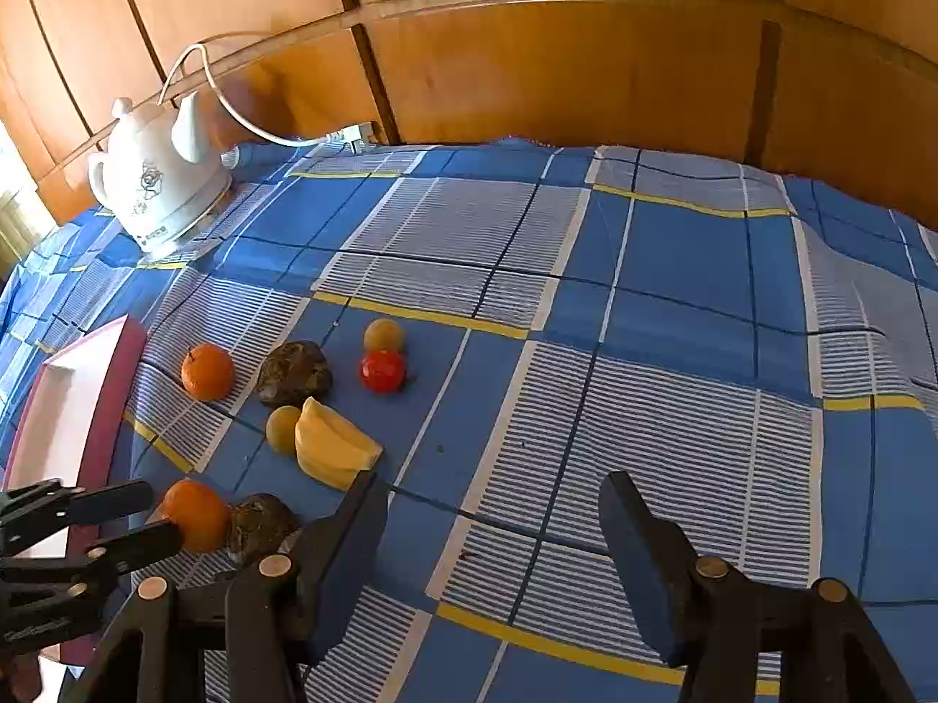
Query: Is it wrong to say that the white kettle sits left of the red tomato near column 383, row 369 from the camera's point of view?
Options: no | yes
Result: no
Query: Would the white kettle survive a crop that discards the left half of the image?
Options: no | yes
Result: no
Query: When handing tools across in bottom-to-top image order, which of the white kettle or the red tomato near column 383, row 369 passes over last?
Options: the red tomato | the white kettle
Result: the white kettle
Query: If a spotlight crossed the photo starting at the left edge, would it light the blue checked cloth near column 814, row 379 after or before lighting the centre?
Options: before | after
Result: after
